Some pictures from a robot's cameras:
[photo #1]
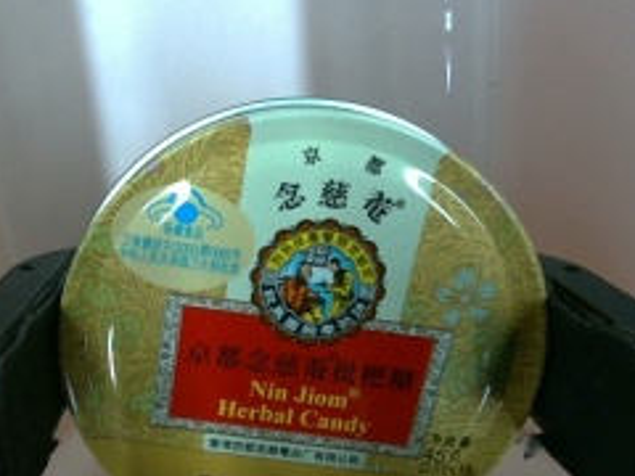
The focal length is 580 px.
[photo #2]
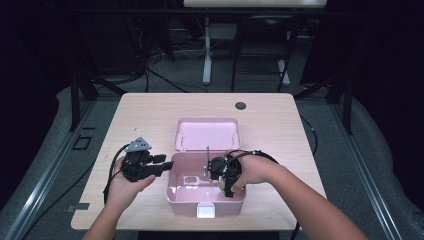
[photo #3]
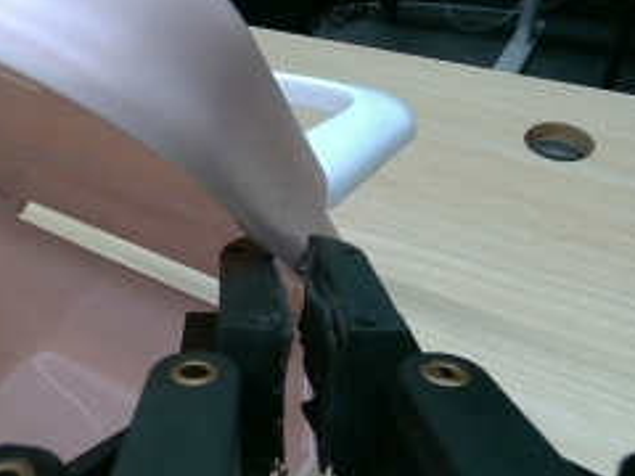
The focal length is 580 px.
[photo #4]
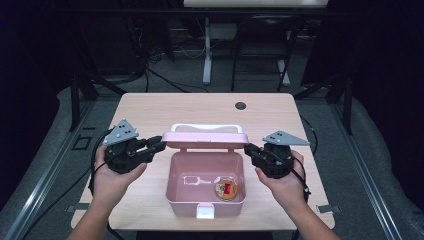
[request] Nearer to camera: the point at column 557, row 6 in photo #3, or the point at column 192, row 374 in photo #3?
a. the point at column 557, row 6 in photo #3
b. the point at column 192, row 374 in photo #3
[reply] b
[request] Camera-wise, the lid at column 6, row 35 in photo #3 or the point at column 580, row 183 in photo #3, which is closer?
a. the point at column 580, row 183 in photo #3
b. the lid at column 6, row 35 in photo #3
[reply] b
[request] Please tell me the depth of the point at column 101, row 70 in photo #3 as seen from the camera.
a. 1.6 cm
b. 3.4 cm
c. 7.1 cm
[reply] c
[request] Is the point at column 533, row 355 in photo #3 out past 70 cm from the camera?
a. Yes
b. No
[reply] b
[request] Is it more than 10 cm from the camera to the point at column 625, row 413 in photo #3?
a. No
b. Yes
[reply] b
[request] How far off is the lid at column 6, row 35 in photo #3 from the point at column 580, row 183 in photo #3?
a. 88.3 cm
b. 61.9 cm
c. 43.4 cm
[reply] c
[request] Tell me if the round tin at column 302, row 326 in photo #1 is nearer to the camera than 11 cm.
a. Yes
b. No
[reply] a
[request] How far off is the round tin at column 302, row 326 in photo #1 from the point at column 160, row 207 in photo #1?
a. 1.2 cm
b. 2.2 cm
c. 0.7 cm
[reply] b
